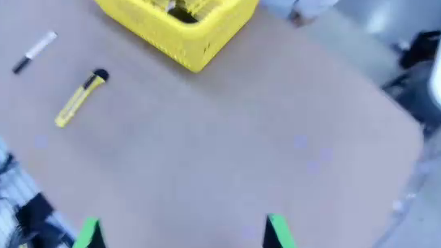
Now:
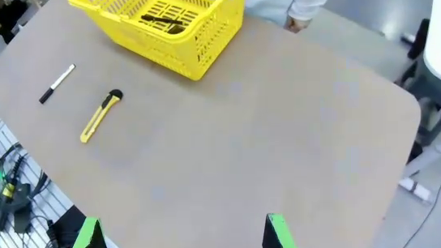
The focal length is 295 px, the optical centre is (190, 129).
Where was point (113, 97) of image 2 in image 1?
[98, 78]
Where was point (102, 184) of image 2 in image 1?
[78, 178]
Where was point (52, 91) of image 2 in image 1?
[27, 60]
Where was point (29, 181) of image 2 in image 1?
out of view
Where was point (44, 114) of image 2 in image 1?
[18, 87]
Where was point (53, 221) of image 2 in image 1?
[20, 206]
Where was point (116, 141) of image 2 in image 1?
[97, 130]
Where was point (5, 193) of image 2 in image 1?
out of view
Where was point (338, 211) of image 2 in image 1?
[329, 237]
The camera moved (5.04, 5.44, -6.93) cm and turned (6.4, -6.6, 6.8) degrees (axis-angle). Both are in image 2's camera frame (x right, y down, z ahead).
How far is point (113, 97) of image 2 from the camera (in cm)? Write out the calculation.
In image 1: (98, 78)
Lens distortion: too large to triangulate
Depth ≈ 65.5 cm
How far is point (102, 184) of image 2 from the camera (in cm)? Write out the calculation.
In image 1: (78, 178)
Lens distortion: too large to triangulate
Depth ≈ 58.5 cm
